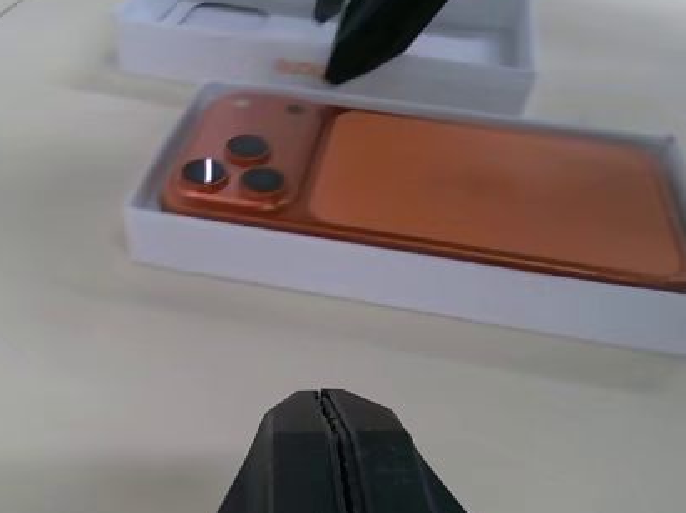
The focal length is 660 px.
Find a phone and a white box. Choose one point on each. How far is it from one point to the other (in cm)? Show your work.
Phone: at (333, 193), depth ≈ 19.0 cm
White box: at (486, 293), depth ≈ 17.8 cm
Offset in the image plane ≈ 5.0 cm
Depth offset = 19.0 − 17.8 = 1.2 cm
Straight-line distance = √(offset in the image plane² + depth offset²) = √(5.0² + 1.2²) = 5.1 cm
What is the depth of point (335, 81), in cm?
23.6
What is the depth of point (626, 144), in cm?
21.3
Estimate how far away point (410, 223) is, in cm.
18.2
